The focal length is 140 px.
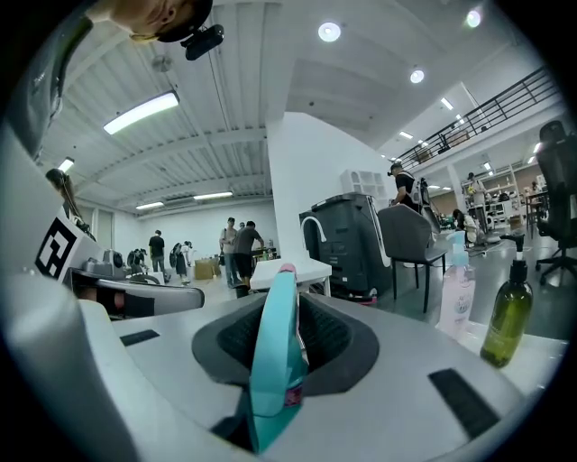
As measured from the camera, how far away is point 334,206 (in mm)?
1243

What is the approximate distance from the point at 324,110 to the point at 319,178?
4.303 m

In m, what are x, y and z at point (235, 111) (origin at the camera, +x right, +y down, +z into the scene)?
(-0.764, -1.666, 1.523)

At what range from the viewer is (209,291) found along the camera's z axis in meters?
2.697

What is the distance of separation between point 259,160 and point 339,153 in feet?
5.917

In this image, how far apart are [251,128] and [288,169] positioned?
3.813 ft

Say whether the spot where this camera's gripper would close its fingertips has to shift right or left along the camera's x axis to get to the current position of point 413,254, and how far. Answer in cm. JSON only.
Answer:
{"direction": "right", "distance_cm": 84.1}

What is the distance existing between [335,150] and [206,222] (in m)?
4.421

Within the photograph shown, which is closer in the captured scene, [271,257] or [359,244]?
[359,244]

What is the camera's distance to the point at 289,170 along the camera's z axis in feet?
5.254

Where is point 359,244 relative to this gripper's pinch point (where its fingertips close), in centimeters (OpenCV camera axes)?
(61.0, 8.6, 98.9)

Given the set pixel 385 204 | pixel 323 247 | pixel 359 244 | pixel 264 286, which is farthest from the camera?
pixel 385 204

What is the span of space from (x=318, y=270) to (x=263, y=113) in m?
2.216

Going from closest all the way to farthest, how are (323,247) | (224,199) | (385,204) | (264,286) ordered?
(264,286), (323,247), (385,204), (224,199)

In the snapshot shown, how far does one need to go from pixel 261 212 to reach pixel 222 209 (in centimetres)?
134.3

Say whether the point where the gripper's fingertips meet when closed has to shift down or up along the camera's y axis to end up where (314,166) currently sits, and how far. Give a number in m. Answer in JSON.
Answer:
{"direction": "up", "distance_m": 1.229}

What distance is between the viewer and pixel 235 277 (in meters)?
3.041

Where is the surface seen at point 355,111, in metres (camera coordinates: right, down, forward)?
(2.790, -4.898, 4.351)

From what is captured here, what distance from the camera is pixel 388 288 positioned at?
44.80 inches

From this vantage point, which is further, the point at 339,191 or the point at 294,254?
the point at 339,191

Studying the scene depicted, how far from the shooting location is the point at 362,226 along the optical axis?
1.142 m

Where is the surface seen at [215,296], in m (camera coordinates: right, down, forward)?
(-1.503, 1.405, 2.432)

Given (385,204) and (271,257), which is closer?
(271,257)

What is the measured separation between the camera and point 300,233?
1.531 meters

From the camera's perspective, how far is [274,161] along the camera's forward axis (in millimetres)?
1618

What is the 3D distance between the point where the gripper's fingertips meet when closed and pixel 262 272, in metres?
0.838

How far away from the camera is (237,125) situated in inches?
71.11
